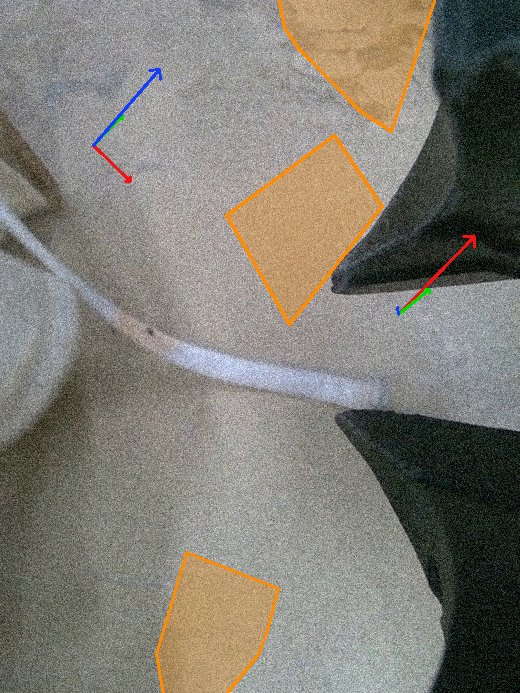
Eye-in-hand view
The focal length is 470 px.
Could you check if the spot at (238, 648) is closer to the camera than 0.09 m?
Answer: no
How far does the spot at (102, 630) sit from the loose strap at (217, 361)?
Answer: 0.106 m
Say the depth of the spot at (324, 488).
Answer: 0.175 m
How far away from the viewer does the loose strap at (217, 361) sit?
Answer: 0.202 m
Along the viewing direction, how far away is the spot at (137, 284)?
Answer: 0.224 m
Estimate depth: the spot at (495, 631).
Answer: 0.044 m
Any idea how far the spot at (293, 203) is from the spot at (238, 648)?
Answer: 0.187 m
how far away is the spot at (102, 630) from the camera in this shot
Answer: 0.169 m
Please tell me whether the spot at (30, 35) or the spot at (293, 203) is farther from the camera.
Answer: the spot at (30, 35)
